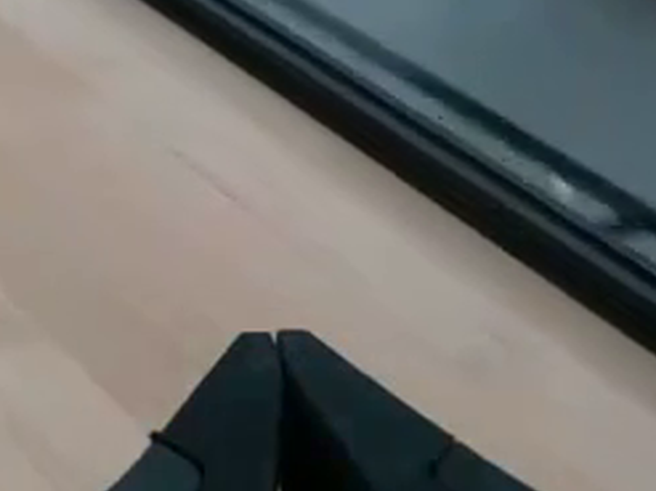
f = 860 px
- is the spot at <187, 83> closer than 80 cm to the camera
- Yes.
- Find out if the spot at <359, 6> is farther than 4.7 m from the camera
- No.
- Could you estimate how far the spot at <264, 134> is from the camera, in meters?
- The spot at <264, 134> sits about 0.358 m away.
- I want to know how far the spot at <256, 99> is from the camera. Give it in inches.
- It's 14.6 in away.
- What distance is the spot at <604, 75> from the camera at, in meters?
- The spot at <604, 75> sits about 2.046 m away.
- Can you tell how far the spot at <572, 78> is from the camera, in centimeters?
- Somewhere near 201.2 cm.
